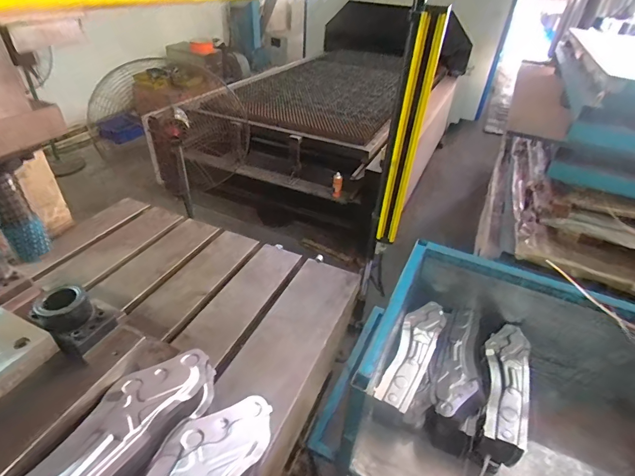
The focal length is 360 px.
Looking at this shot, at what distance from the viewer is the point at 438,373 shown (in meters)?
1.112

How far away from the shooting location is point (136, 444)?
505 millimetres

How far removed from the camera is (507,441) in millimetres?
921

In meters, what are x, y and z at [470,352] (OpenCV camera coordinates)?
(0.492, 0.369, 1.148)

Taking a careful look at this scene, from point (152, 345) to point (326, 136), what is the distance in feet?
7.816

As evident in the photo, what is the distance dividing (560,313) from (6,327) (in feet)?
4.779

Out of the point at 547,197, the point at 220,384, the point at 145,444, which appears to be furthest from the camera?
the point at 547,197

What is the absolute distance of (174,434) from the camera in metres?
0.559

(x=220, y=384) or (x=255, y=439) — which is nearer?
(x=255, y=439)

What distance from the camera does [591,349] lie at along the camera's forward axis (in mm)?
1218

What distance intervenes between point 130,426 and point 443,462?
2.888 feet

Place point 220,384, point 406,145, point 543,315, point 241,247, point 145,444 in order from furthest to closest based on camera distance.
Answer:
1. point 543,315
2. point 241,247
3. point 406,145
4. point 220,384
5. point 145,444

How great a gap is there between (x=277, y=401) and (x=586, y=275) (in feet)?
5.905

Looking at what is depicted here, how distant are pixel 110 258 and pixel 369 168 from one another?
1.670 meters

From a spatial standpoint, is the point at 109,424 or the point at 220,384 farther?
the point at 220,384

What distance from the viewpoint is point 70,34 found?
1.264ft

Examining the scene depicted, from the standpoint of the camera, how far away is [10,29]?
34.1cm

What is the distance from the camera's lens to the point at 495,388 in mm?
1045

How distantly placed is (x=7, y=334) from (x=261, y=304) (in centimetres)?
48.9

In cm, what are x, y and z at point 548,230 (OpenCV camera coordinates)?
(116.8, -4.0, 180.6)

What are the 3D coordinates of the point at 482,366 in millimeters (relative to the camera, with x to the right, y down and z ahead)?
(513, 402, 1114)

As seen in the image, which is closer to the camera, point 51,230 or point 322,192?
point 51,230

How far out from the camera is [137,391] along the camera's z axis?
58.2 cm
